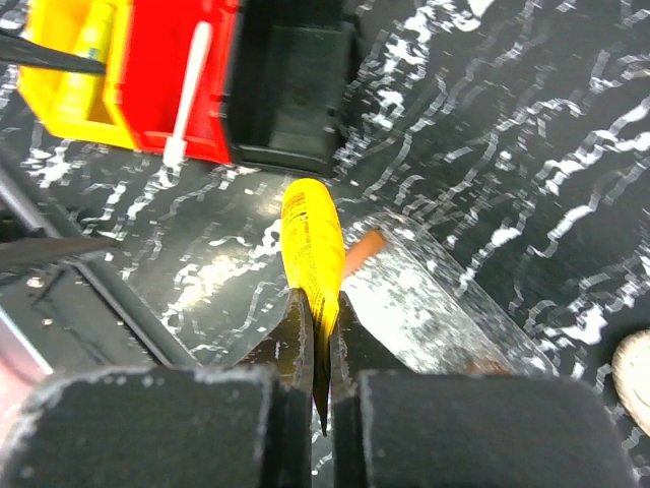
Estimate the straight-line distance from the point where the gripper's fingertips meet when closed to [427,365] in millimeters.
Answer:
255

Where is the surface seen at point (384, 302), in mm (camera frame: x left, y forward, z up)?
(-52, 375, -51)

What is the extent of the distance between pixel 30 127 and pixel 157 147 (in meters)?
0.223

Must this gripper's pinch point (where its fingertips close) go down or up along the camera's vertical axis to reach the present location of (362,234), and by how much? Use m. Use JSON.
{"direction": "up", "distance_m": 0.035}

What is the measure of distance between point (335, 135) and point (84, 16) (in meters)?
0.372

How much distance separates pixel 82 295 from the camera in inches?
20.36

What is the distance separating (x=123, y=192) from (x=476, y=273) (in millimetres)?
441

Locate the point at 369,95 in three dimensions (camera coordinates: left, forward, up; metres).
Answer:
(-0.045, 0.446, 0.172)

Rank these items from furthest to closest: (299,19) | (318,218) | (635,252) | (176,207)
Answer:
(176,207) > (299,19) > (635,252) > (318,218)

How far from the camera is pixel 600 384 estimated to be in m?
0.404

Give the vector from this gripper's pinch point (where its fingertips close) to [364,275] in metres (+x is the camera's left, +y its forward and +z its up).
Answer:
(-0.035, 0.225, -0.006)

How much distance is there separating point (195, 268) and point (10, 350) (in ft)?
0.990

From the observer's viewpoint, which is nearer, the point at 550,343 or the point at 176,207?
the point at 550,343

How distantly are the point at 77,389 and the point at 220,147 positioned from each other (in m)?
0.427

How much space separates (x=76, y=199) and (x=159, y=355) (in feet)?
0.764

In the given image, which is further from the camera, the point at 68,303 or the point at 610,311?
the point at 68,303

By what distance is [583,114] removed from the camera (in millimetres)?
404

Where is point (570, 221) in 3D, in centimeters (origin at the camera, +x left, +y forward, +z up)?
(-24.9, 40.8, 2.8)

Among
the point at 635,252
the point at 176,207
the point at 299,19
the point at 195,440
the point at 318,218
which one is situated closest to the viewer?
the point at 195,440

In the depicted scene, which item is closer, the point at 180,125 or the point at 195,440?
the point at 195,440

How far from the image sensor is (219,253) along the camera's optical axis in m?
0.482

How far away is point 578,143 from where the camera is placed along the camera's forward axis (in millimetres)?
405

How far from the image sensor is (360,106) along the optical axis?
0.447 m

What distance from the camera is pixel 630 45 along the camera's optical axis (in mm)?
395

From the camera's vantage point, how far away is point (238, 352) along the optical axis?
0.479 meters

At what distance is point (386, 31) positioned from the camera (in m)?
0.441

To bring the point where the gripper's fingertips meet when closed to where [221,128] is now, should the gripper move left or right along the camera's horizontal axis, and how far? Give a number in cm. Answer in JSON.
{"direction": "left", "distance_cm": 10.9}
